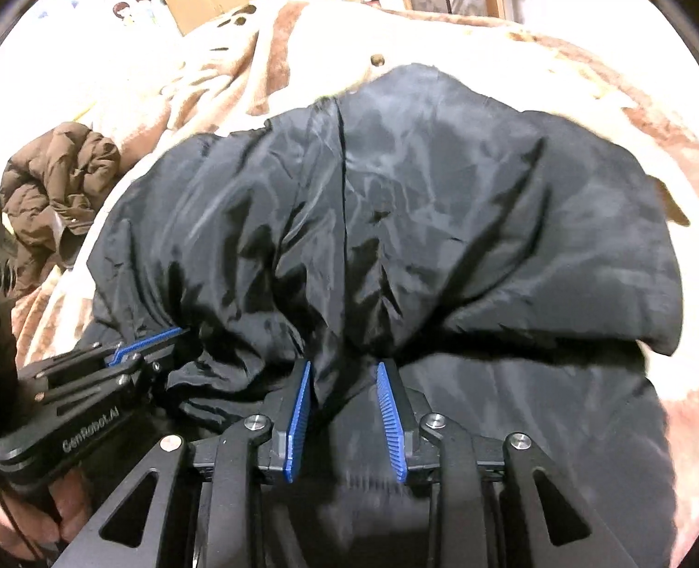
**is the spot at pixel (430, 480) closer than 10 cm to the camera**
Yes.

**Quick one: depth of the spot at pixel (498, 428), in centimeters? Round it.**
9 cm.

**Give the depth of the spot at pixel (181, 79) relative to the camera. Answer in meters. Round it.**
0.41 m.

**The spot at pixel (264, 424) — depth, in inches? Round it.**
3 in.

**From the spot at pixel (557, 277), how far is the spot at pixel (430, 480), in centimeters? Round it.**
9 cm.

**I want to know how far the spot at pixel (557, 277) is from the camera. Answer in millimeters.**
92 mm.

